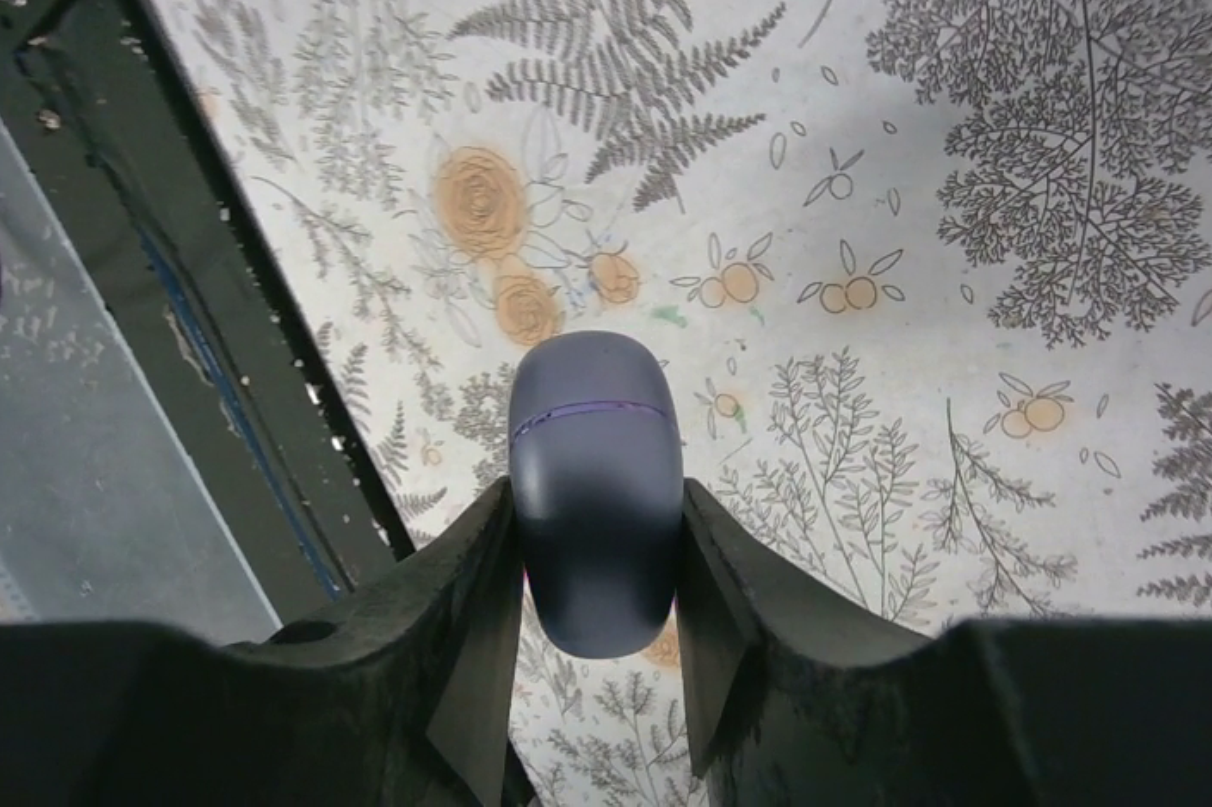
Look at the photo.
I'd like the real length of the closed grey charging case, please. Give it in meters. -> 0.05
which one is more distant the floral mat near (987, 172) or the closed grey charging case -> floral mat
